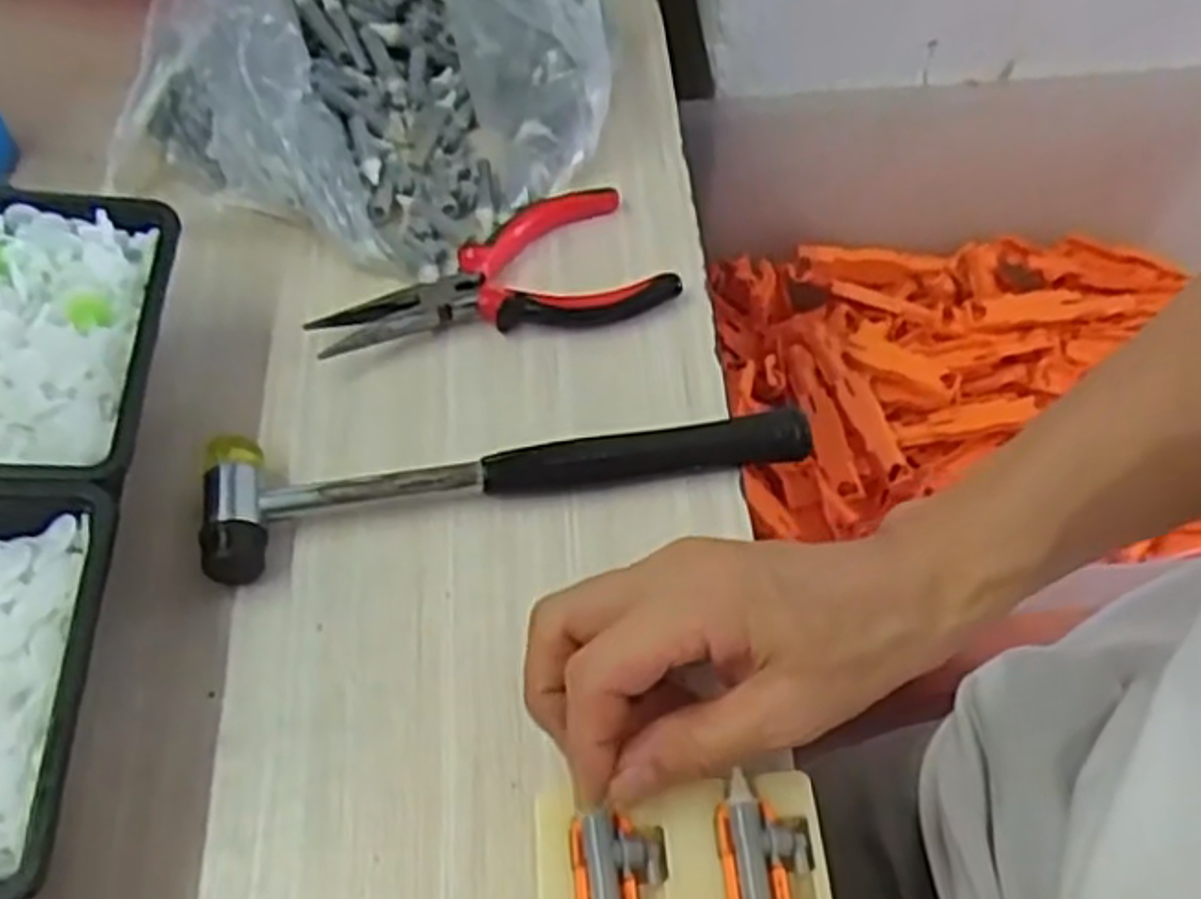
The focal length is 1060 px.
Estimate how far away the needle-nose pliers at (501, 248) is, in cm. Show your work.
Edges: (324, 357), (666, 274)
Physical span across the view ≈ 15.8 cm
Span in the image = √((666 - 324)² + (357 - 274)²) = 352 px
Depth = focal length × physical span / span in the image = 1060 × 15.8 / 352 = 47.6 cm
